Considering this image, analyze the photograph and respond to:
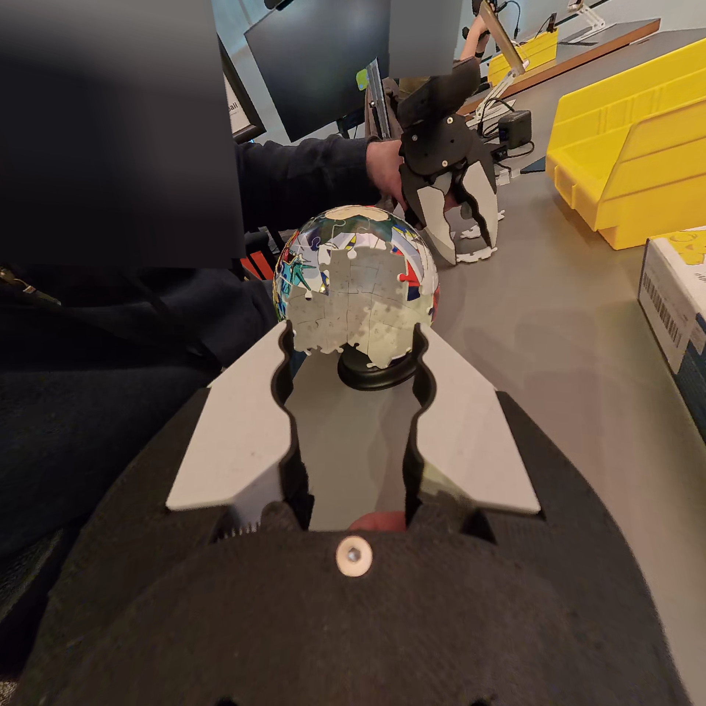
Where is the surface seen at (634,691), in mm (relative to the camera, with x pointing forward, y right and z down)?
(37, 35, 43)

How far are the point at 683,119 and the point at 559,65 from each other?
5.024ft

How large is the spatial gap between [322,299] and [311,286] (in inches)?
0.41

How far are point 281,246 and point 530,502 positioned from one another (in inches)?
32.85

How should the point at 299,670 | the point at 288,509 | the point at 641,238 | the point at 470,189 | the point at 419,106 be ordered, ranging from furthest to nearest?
1. the point at 470,189
2. the point at 419,106
3. the point at 641,238
4. the point at 288,509
5. the point at 299,670

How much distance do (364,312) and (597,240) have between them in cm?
26.6

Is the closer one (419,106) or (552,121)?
(419,106)

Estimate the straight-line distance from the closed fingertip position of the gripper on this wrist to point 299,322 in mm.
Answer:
51

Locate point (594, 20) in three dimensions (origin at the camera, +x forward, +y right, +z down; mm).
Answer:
(1452, 1183, -1630)

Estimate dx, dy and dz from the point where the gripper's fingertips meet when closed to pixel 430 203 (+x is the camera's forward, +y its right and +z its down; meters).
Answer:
(0.182, 0.086, -0.153)

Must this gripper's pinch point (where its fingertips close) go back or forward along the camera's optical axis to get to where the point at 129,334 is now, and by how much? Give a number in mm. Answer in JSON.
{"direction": "forward", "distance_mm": 79}

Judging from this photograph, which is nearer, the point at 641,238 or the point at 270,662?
the point at 270,662

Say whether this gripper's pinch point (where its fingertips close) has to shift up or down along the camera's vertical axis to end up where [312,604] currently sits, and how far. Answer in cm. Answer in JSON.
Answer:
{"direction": "down", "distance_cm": 5.2}

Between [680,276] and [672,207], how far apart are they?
128mm

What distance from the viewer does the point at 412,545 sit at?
2.01 inches

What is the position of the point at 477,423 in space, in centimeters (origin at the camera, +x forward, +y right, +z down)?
(8.0, 3.4, 1.9)

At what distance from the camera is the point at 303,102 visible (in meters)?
3.103

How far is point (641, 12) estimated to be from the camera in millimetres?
2873

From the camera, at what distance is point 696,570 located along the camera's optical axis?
112 mm

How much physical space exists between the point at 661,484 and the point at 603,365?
78 mm

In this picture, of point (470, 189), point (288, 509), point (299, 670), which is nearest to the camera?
point (299, 670)

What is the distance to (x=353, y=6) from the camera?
264.8 centimetres

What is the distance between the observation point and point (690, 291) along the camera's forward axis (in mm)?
148

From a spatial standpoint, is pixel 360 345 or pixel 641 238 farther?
pixel 641 238

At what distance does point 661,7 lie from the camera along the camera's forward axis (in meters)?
2.811

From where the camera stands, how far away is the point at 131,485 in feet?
0.210

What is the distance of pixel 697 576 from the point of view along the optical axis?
111 mm
